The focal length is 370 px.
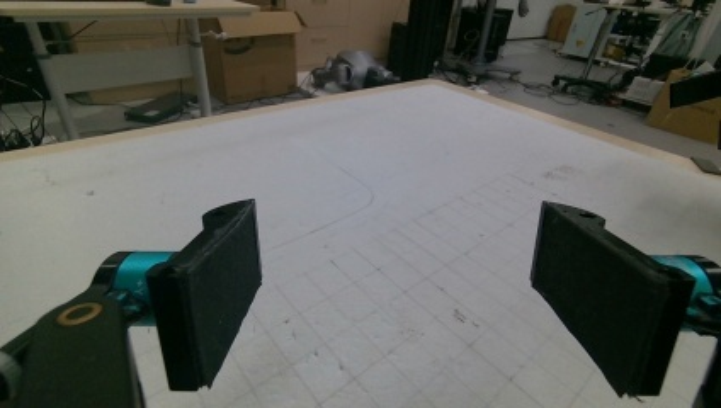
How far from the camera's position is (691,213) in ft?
1.072

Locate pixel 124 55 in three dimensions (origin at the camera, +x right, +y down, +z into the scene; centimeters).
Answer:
(-102.1, -64.5, 158.5)

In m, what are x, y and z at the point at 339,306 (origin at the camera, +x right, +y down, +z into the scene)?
(-0.012, 0.058, 0.209)

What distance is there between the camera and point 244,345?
18.3 centimetres

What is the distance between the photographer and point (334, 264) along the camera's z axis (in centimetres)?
23.8

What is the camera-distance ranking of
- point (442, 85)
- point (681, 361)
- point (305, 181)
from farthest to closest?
point (442, 85) → point (305, 181) → point (681, 361)

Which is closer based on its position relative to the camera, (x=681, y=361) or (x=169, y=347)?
(x=169, y=347)

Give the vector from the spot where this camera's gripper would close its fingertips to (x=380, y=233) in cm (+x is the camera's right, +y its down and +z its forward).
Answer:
(0.4, 1.4, 15.5)

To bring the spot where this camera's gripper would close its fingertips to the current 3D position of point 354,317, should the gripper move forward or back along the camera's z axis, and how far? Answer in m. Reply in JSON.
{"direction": "forward", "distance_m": 0.090}

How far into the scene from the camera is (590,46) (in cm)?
366.9

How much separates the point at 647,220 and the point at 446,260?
19.8 cm

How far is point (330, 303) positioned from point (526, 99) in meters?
3.146

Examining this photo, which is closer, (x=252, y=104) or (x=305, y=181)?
(x=305, y=181)

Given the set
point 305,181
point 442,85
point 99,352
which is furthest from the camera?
point 442,85

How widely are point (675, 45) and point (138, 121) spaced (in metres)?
3.952

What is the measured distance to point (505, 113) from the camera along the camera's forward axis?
1.744 feet

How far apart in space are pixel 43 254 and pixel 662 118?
3.299 m

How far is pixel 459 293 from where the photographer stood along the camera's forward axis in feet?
0.737

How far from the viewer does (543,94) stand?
10.125 ft

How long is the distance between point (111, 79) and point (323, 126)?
1.630 meters

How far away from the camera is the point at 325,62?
9.775 ft

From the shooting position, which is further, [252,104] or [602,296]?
[252,104]

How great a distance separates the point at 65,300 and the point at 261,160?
7.47 inches

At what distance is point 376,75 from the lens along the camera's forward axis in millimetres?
2489

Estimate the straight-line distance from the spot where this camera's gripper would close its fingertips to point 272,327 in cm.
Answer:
11.3

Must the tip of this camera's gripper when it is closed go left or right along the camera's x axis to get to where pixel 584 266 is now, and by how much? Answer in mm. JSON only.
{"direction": "right", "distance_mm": 39}

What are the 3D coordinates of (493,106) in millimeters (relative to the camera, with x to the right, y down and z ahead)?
(200, -147, 554)
